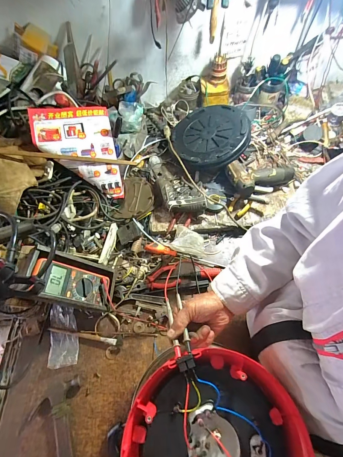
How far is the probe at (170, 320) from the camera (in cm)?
43.6
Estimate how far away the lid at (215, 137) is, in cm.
74.8
